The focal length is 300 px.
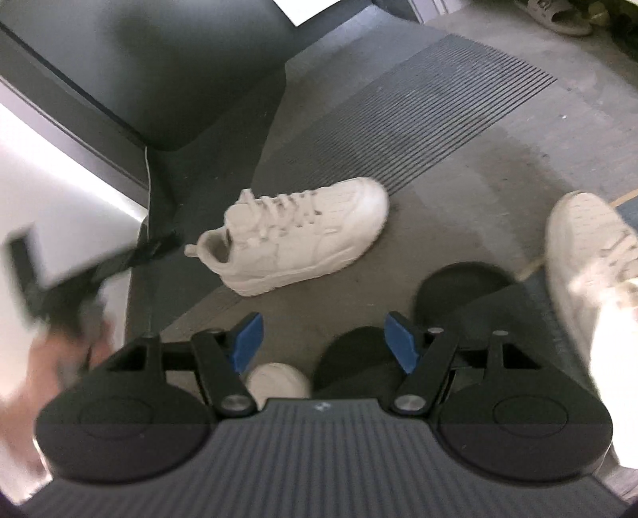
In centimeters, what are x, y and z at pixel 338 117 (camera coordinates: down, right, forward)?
(-27.3, 2.6, 54.8)

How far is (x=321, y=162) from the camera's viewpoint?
514 mm

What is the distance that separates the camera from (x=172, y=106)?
2.510 ft

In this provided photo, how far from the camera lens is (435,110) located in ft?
1.37

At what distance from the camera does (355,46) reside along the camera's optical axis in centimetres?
67.9

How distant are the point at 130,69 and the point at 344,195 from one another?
831mm

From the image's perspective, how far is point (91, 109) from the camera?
649mm

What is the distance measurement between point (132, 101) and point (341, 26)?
0.69 meters

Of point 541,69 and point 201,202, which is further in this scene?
point 201,202

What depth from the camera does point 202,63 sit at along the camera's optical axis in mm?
700

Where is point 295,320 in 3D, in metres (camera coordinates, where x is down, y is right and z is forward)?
(0.089, -0.041, 0.398)

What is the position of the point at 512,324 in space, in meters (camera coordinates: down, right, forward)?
(0.064, 0.173, 0.233)

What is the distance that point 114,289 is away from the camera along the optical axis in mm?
623

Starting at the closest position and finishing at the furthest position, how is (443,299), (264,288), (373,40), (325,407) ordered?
(325,407)
(443,299)
(264,288)
(373,40)

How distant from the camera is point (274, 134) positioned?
667 millimetres

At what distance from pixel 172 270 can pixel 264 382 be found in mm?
485

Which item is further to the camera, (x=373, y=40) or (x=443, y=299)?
(x=373, y=40)

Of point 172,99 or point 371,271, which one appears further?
point 172,99

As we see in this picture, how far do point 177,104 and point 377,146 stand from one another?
69.9 cm

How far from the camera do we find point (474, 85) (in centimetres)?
39.1

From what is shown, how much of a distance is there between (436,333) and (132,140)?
1031 mm

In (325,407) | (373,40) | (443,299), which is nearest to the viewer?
(325,407)

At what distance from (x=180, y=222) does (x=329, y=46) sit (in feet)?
2.22
